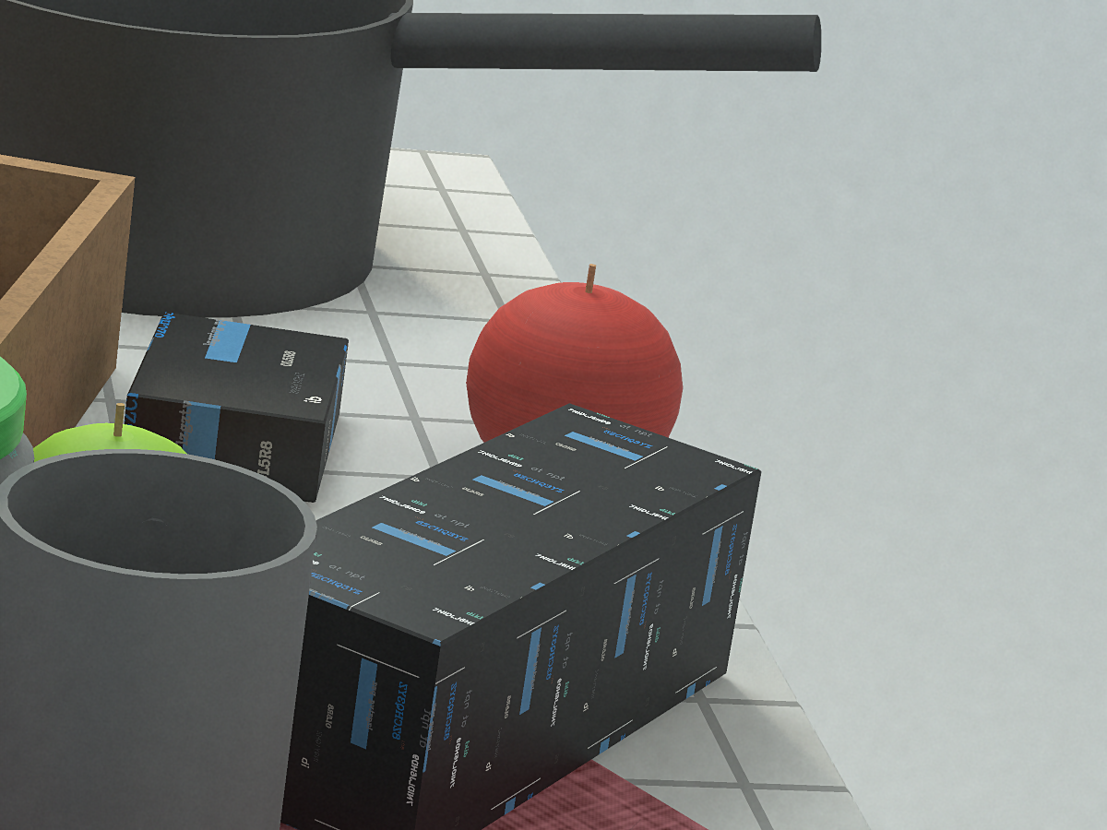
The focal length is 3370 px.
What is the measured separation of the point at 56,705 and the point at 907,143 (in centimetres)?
330.9

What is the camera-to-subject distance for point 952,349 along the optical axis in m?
3.38

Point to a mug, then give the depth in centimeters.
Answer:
(148, 650), 81.9 centimeters

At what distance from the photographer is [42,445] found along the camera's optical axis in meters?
1.03

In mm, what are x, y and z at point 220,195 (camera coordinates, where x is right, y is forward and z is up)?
(-129, 1304, 85)

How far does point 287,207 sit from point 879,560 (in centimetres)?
157.4

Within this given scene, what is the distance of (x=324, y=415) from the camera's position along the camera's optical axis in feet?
3.80

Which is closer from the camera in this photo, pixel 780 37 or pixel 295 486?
pixel 295 486

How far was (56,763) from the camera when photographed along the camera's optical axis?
83.4 cm

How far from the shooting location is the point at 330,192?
133.6cm

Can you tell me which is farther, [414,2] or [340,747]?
[414,2]

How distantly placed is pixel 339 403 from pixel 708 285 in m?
2.23

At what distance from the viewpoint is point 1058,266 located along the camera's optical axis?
3.68m

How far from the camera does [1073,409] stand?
3.25m

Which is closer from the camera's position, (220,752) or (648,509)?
(220,752)

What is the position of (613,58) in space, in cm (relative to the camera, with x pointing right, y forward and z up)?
(2.3, 132.4, 14.0)

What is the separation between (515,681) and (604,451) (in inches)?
4.83

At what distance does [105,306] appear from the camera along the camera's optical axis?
121.7cm
